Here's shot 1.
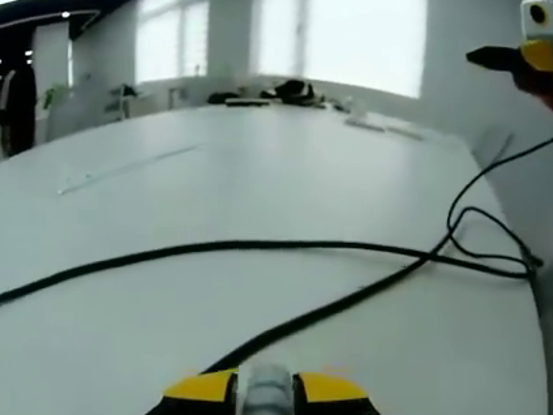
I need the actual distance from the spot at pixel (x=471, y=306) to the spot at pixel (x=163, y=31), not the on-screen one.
4102 millimetres.
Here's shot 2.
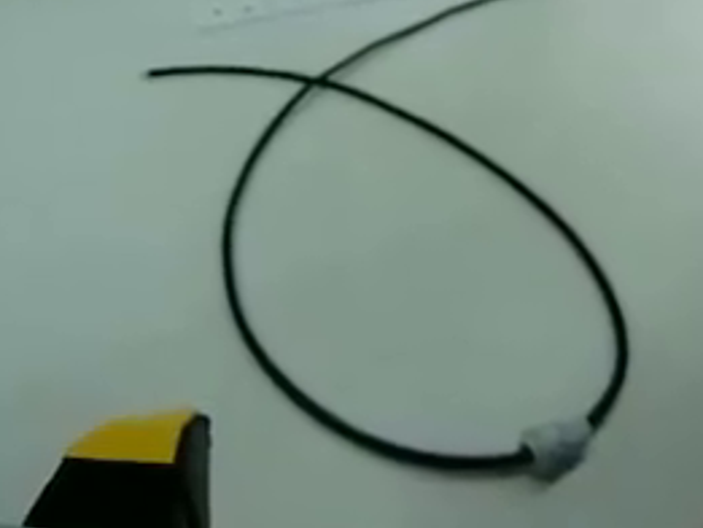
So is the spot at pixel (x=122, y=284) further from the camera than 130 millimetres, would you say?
Yes.
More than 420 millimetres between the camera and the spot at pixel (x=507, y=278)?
No.
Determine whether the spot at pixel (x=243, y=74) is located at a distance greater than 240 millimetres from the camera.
Yes.
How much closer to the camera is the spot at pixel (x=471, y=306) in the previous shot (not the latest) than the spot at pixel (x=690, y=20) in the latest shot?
431 millimetres.
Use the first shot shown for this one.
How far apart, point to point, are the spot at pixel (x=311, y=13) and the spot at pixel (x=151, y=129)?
2227 millimetres.
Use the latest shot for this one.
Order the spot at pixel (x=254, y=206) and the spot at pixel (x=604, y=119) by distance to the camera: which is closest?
The spot at pixel (x=254, y=206).
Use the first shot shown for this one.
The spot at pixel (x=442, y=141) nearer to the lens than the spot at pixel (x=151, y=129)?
No.
